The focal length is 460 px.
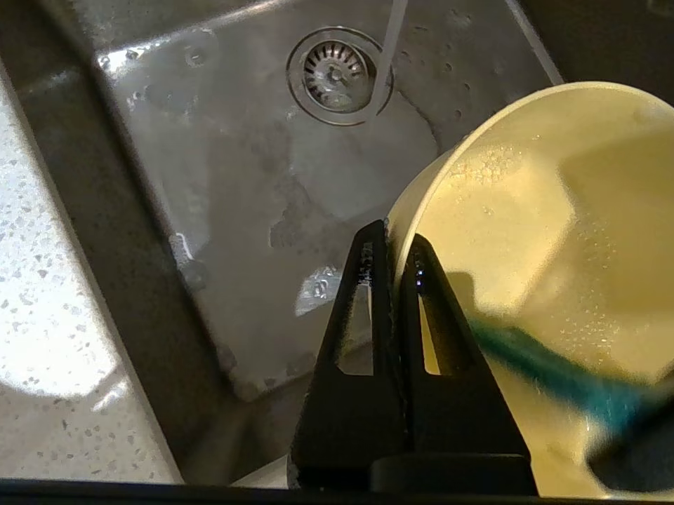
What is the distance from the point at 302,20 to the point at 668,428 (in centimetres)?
52.4

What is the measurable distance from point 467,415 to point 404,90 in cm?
49.2

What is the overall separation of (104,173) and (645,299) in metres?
0.36

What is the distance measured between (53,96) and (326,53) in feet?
0.96

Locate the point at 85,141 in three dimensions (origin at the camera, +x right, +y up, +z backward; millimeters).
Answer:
(-189, 83, -342)

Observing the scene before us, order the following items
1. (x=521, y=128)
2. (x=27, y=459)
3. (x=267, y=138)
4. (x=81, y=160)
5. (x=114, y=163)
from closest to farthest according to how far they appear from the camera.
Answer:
(x=521, y=128)
(x=27, y=459)
(x=81, y=160)
(x=114, y=163)
(x=267, y=138)

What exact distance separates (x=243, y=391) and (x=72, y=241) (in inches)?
9.45

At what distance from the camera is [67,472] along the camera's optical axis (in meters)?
0.20

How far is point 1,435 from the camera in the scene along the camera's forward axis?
0.20 meters

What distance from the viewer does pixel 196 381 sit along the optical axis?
0.33 metres

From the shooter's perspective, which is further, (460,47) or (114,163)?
(460,47)

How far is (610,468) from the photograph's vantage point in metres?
0.11

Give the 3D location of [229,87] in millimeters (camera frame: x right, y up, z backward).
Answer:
(-115, 176, -489)

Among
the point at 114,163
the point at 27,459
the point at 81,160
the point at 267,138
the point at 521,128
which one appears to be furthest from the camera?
the point at 267,138

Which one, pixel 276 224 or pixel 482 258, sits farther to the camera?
pixel 276 224

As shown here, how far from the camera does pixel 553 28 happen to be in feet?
1.61

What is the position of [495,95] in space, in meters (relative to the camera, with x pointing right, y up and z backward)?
(0.182, 0.180, -0.524)

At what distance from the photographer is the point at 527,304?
177mm

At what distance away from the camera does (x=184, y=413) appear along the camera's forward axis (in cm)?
26.7

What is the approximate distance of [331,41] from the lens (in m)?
0.52

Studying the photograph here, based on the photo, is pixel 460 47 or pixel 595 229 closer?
pixel 595 229

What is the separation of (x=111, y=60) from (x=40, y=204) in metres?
0.31

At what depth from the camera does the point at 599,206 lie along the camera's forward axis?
16.9 centimetres
